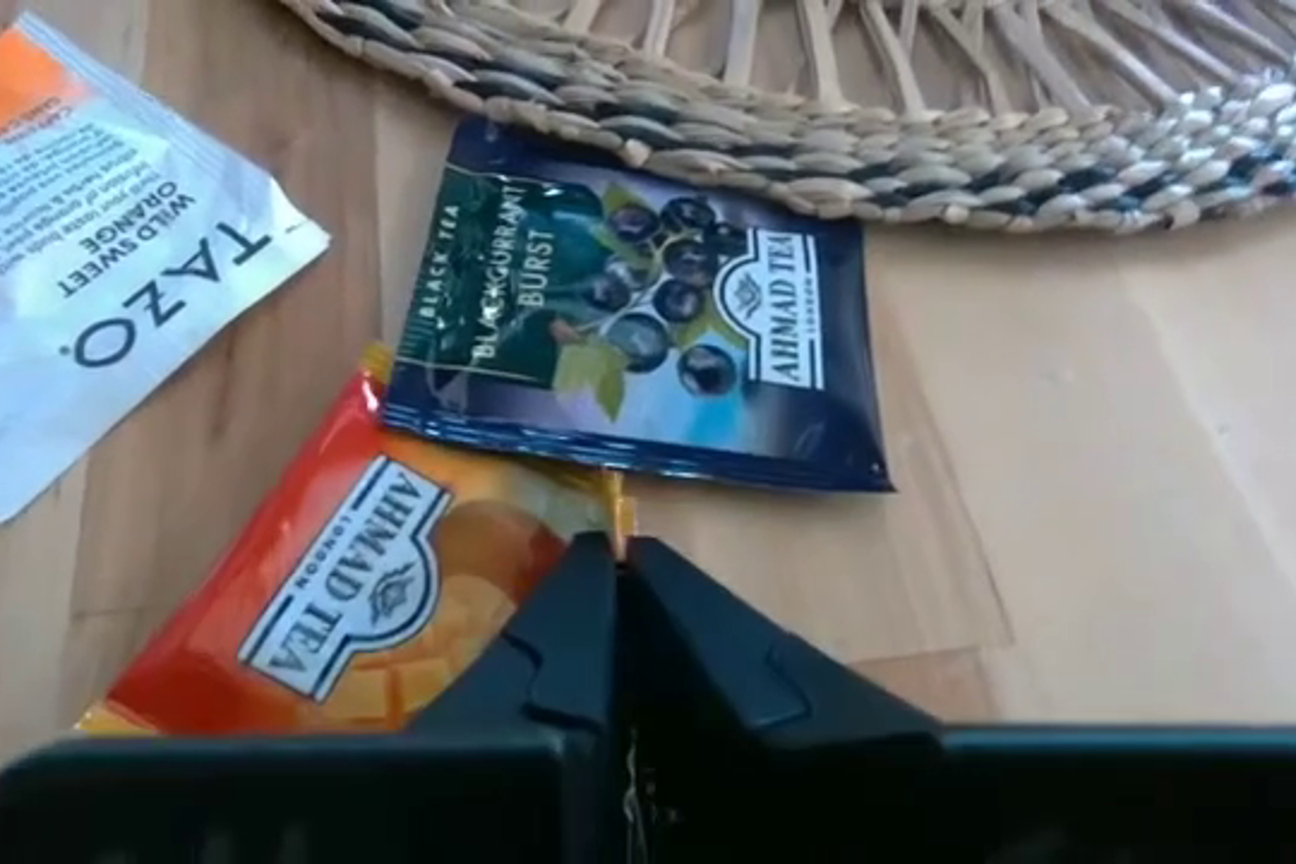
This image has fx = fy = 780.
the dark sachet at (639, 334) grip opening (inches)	3.0
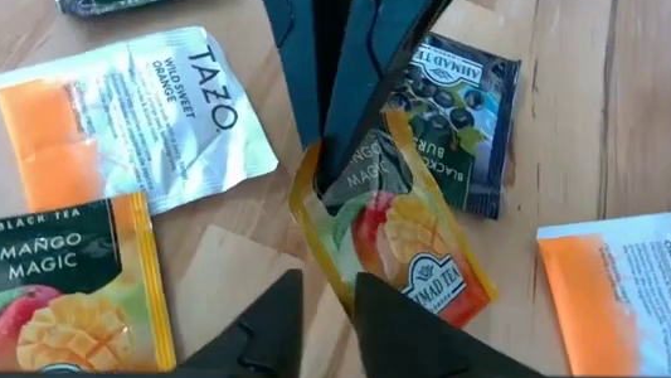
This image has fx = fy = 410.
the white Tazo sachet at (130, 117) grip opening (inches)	3.2
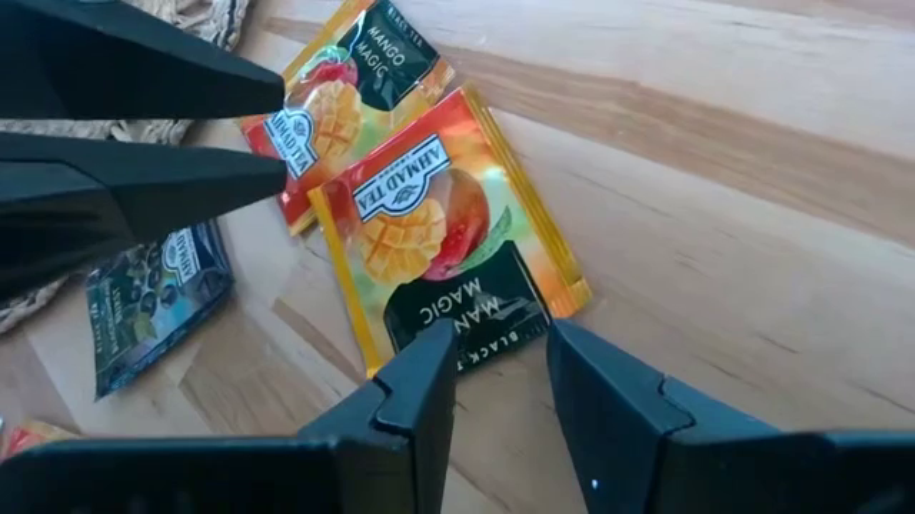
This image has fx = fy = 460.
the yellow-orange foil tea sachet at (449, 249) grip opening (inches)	2.4
